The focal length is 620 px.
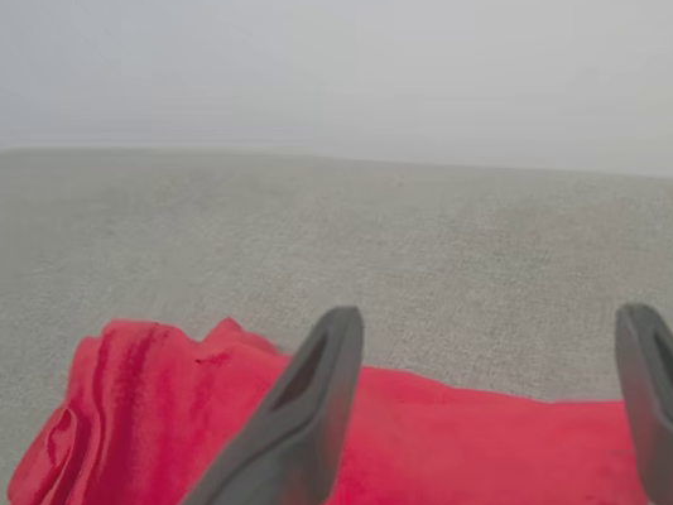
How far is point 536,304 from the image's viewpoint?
0.318 m

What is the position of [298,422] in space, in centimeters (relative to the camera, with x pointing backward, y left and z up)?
(-9.0, 0.5, -2.3)

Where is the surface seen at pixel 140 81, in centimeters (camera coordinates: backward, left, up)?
(-73.5, 21.0, 18.9)

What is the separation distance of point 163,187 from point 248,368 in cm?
30.8

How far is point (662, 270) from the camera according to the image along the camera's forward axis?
12.34 inches

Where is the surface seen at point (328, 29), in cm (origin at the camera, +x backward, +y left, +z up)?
(-61.4, 0.7, 21.8)

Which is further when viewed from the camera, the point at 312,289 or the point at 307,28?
the point at 307,28

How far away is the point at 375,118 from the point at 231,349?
0.429 meters

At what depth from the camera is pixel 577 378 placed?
0.275 m

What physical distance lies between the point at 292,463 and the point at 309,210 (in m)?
0.375

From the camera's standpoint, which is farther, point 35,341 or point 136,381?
point 35,341

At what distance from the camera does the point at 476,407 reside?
0.261 meters

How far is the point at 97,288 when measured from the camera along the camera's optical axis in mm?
440

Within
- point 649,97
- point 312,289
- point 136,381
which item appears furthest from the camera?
point 649,97

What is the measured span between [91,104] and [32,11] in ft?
0.364

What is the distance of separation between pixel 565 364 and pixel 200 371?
0.527 ft

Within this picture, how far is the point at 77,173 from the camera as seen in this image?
627 millimetres

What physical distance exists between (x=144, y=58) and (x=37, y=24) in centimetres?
12.2

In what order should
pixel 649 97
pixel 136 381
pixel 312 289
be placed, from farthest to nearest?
pixel 649 97 → pixel 312 289 → pixel 136 381

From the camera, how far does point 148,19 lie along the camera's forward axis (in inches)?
26.78

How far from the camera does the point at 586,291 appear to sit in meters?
0.316

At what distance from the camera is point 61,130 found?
2.615 ft

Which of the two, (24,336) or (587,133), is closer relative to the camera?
(24,336)
